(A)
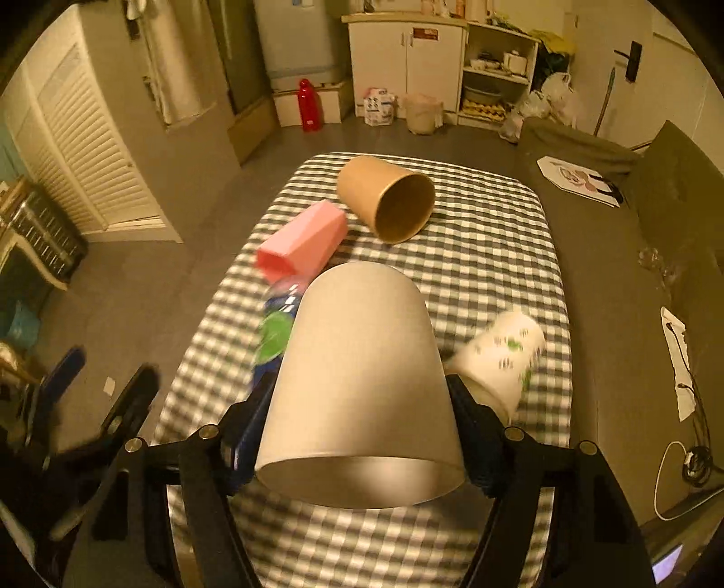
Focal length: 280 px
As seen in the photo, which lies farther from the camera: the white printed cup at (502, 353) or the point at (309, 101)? point at (309, 101)
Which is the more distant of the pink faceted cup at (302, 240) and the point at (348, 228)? point at (348, 228)
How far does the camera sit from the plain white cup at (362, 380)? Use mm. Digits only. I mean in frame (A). 77
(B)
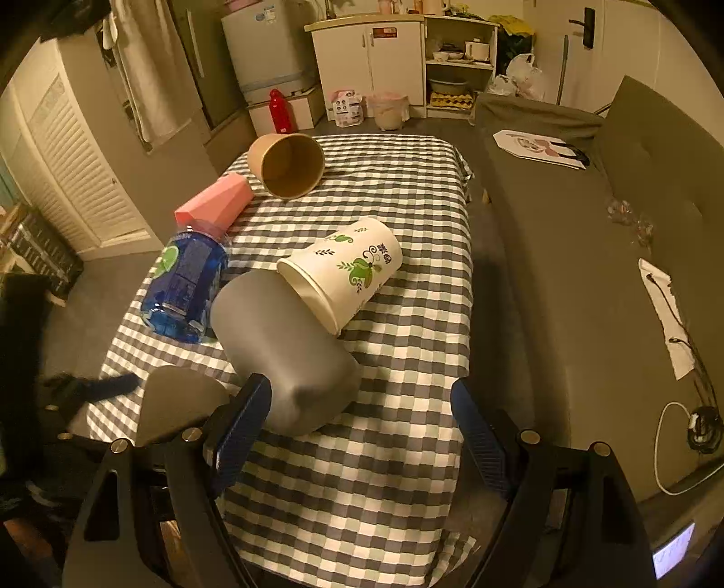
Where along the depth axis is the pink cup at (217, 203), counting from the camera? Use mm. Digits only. 285
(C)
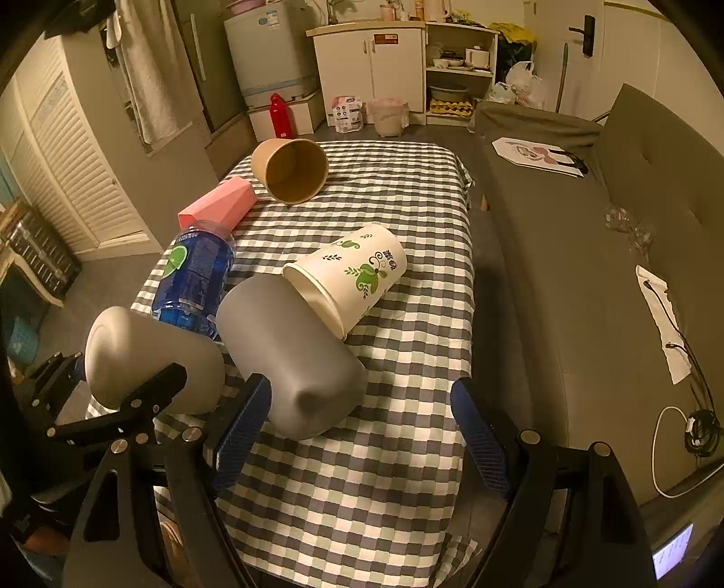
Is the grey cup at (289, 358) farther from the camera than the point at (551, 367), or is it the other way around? point at (551, 367)
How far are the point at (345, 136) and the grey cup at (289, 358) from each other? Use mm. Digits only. 1858
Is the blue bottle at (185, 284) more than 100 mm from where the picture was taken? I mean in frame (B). yep
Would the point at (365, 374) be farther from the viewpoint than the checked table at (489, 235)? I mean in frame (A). nope
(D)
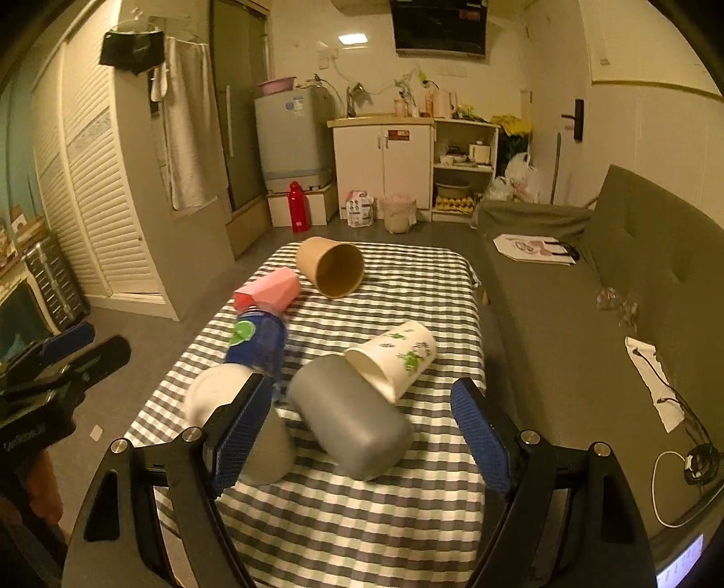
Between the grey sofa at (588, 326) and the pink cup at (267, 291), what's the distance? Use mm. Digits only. 819
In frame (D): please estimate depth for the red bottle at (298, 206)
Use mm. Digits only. 1920
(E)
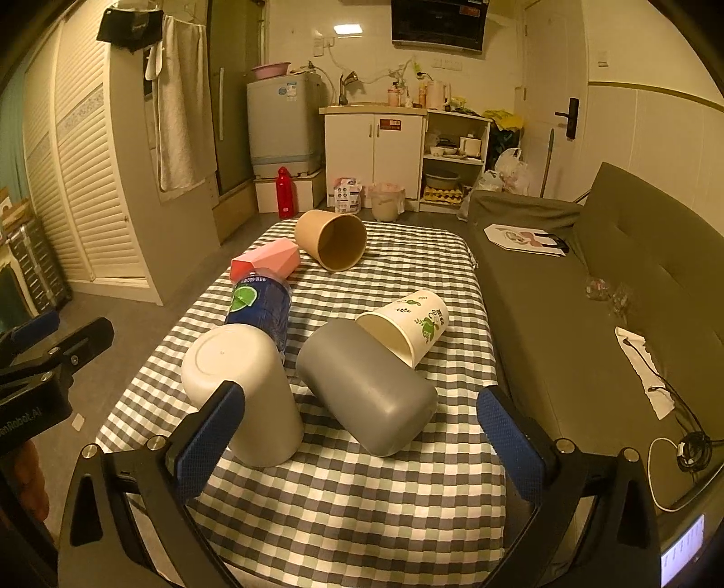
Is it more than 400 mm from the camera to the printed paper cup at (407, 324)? nope
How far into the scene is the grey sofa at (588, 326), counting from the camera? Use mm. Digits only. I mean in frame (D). 606
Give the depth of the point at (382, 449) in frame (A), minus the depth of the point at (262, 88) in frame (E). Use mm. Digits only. -1379
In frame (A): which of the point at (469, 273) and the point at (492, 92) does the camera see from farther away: point at (492, 92)
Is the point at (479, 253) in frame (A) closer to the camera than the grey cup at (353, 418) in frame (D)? nope
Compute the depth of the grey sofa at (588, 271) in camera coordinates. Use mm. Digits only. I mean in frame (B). 461
